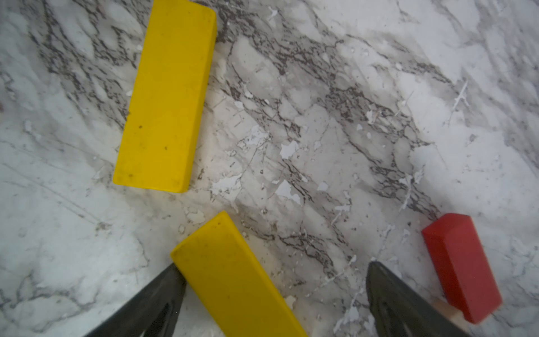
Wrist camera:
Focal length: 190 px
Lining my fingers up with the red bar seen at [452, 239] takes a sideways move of 11.8cm right.
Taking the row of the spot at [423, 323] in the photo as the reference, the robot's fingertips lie above it.
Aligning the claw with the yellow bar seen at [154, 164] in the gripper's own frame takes 5.4cm left and 5.0cm up.
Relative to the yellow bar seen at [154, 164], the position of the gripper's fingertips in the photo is lower.
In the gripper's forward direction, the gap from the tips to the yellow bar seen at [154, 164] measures 1.6cm.
